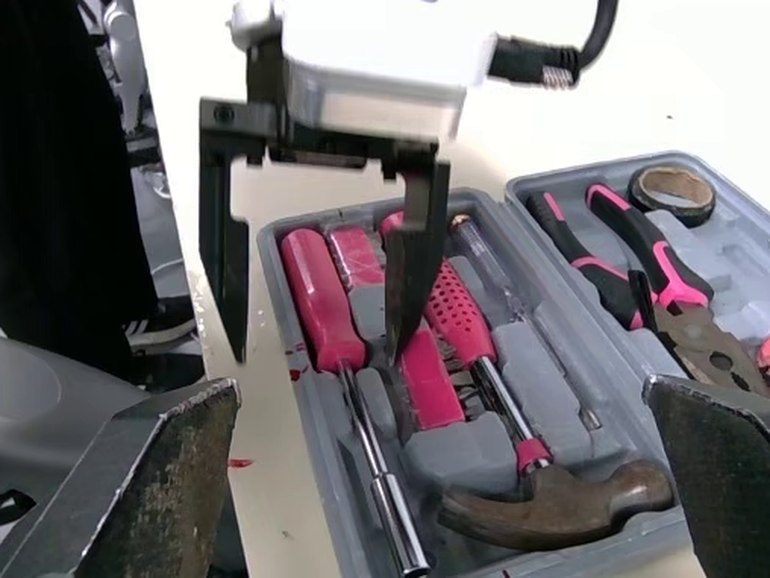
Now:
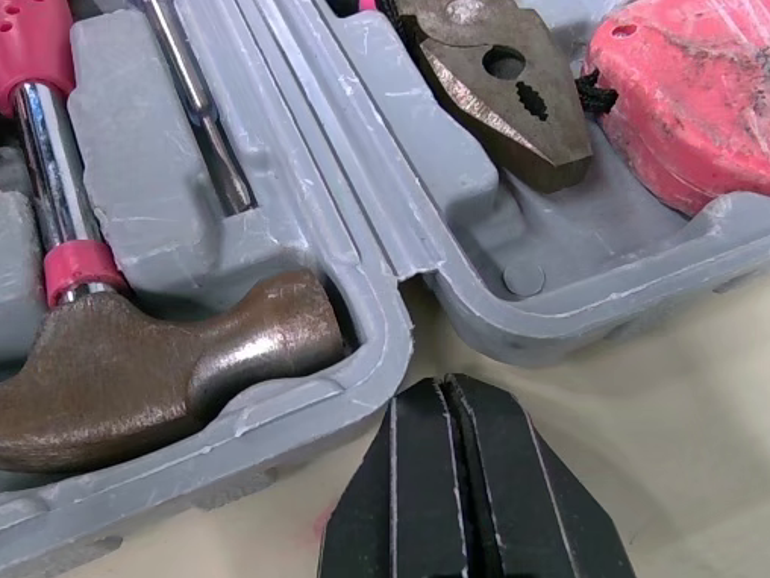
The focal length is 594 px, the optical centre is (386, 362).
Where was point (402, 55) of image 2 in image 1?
[667, 353]
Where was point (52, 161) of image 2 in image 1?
[501, 397]
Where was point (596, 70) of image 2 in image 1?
[767, 365]
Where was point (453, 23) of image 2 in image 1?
[689, 337]
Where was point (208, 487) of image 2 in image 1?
[630, 558]
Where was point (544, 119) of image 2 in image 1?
[749, 392]
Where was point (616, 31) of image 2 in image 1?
out of view
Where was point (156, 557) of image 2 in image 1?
out of view
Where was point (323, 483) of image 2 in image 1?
[657, 571]
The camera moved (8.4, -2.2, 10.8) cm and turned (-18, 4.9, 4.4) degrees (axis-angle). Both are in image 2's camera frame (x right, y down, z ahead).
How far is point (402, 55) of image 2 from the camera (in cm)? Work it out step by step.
Match in image 1: (667, 353)
Lens distortion: small
Corrected for the turn = (667, 353) rotated by (18, -4.9, -4.4) degrees = (613, 142)
Shift in x = 613 - 402 = 211 px
Pixels from centre = 613 - 386 = 227 px
Depth = (focal length * move right - pixels from centre * move ahead) / shift = (594 * 8.4 - 227 * 10.8) / 211 = (4989.6 - 2451.6) / 211 = 2538 / 211 = 12.0 cm
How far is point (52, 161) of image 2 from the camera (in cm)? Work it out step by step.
Match in image 1: (501, 397)
Lens distortion: small
Corrected for the turn = (501, 397) rotated by (18, -4.9, -4.4) degrees = (447, 201)
Shift in x = 447 - 52 = 395 px
Pixels from centre = 447 - 386 = 61 px
Depth = (focal length * move right - pixels from centre * move ahead) / shift = (594 * 8.4 - 61 * 10.8) / 395 = (4989.6 - 658.8) / 395 = 4330.8 / 395 = 11.0 cm
